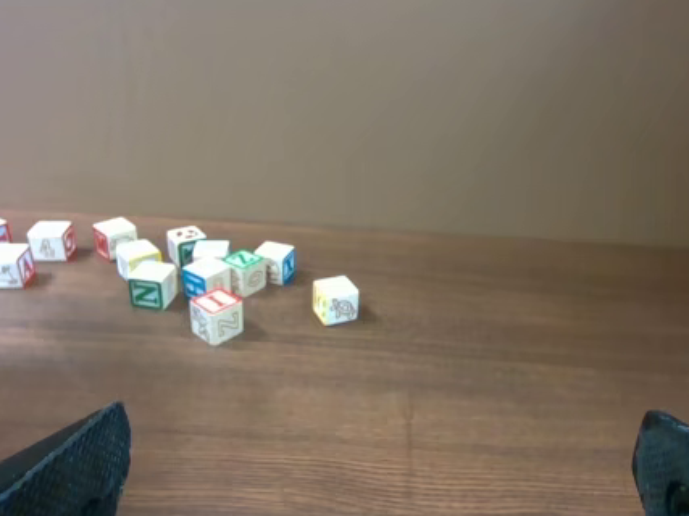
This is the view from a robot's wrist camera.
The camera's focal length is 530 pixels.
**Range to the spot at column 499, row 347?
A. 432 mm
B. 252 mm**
A. 432 mm

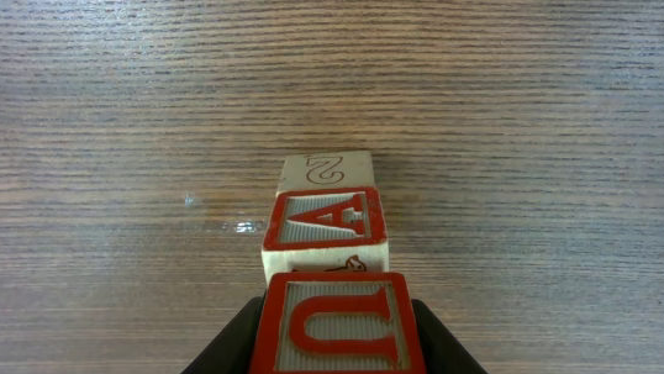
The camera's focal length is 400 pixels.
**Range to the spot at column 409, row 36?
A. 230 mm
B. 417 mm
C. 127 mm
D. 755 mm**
C. 127 mm

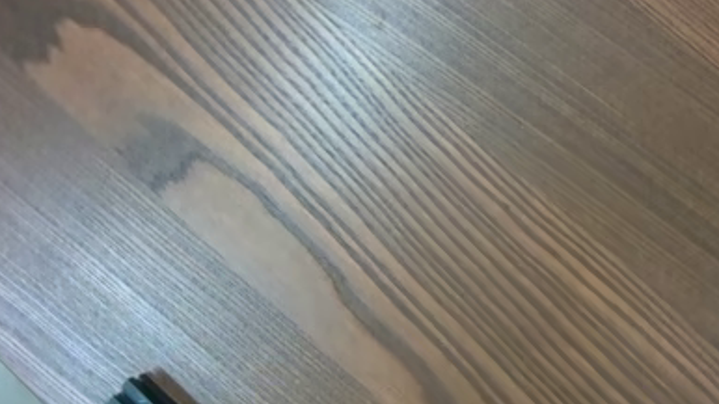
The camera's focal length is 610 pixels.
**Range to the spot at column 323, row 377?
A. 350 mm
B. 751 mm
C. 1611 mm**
A. 350 mm

